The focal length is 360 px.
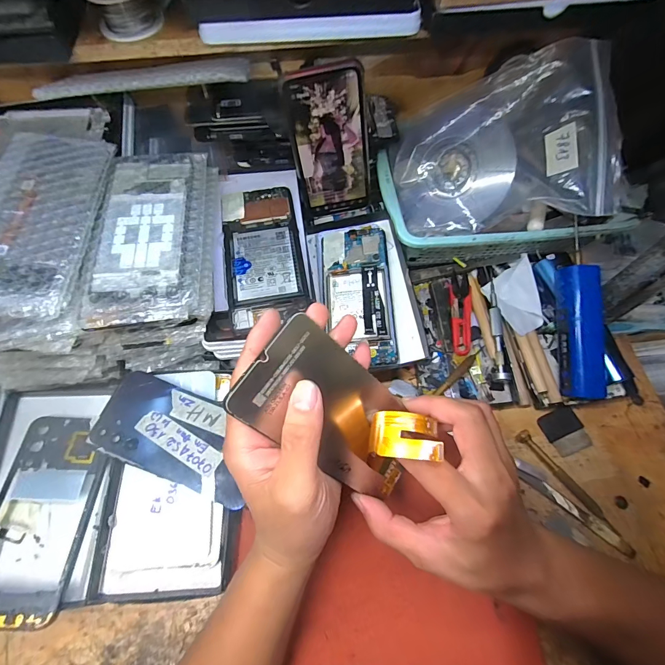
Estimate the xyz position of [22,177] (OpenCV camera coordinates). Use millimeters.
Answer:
(-264, -131, 305)

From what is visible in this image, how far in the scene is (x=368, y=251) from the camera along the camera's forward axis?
0.385m

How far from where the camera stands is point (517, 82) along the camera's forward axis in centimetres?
31.9

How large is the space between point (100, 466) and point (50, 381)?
0.306 feet

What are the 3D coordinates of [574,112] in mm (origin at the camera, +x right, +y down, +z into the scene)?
(204, -185, 302)

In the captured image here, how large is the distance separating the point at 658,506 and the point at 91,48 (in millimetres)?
635

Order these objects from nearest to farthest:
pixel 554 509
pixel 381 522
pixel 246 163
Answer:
pixel 381 522, pixel 554 509, pixel 246 163

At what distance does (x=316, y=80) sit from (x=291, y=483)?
1.063 ft

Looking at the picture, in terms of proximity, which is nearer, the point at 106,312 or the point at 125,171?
the point at 106,312

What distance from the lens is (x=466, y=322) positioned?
39.1 centimetres

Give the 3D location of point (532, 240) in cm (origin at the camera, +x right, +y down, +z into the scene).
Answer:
(20.7, -9.6, 37.2)

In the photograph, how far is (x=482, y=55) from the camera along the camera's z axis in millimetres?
382

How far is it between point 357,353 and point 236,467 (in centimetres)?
10.7

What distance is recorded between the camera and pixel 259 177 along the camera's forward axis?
1.291 ft

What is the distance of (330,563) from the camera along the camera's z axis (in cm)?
31.0

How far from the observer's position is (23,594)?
275 millimetres

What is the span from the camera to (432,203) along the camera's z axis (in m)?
0.394

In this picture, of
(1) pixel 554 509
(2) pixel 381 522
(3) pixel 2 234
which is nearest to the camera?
(2) pixel 381 522

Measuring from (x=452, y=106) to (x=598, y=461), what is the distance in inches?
15.10

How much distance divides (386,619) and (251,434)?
0.211m

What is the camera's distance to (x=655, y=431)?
35.4cm

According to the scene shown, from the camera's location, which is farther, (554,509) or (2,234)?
(554,509)

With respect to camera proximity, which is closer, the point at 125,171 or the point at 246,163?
the point at 125,171
